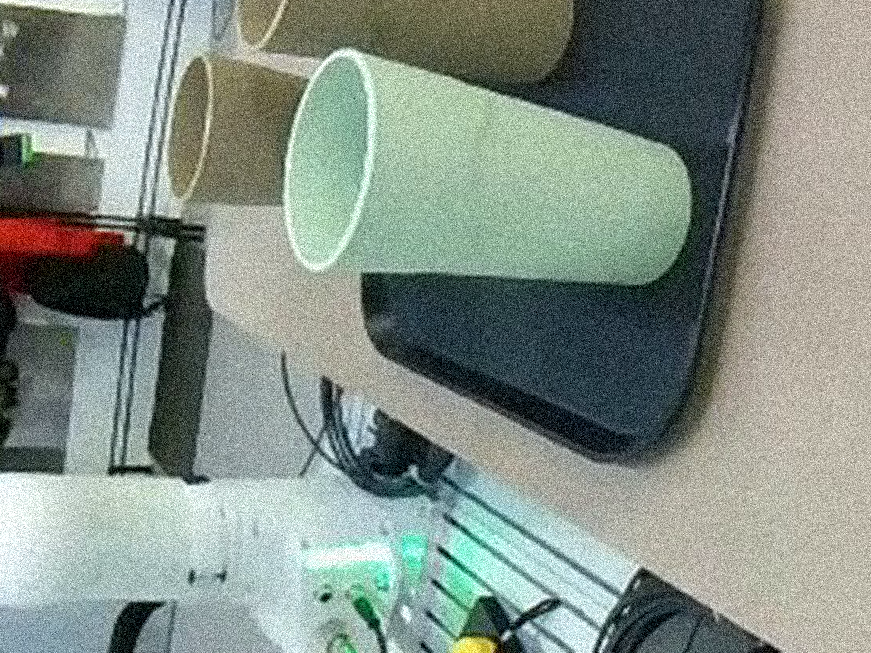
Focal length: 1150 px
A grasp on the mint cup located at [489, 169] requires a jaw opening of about 7.5 centimeters.
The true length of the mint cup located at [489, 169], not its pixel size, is 17.4 centimeters.
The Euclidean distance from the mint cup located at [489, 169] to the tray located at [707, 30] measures 13.5 centimeters.
